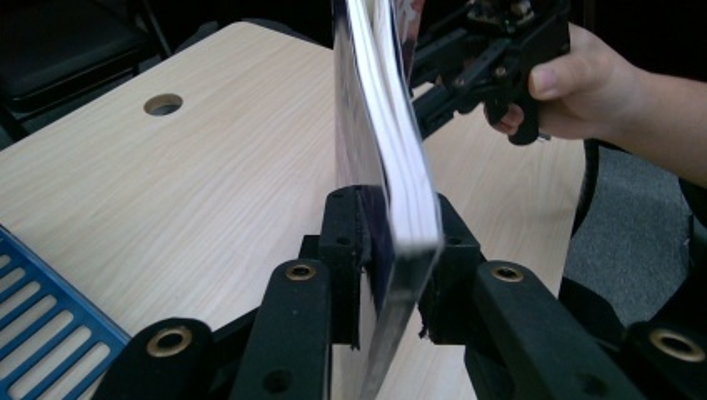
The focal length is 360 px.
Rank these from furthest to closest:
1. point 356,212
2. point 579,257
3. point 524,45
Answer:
1. point 579,257
2. point 524,45
3. point 356,212

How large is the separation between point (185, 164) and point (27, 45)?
915 millimetres

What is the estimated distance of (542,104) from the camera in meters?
0.264

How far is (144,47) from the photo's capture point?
103.0 centimetres

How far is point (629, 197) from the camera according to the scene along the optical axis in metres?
1.292

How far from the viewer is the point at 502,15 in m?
0.227

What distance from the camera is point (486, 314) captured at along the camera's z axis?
0.067m

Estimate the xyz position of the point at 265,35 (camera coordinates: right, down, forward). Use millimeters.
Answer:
(-149, -281, 616)

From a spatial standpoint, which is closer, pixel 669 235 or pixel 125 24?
pixel 125 24

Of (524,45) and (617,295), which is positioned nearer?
(524,45)

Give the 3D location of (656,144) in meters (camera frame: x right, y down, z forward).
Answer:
(0.228, -0.042, 0.270)

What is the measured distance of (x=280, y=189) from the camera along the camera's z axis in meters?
0.400

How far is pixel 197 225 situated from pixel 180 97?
0.755 feet

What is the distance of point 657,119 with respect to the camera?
0.255 metres

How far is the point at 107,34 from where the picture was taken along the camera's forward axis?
0.999m

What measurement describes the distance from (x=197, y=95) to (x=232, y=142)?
4.56 inches

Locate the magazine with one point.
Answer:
(387,142)

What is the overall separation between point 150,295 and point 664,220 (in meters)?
1.545
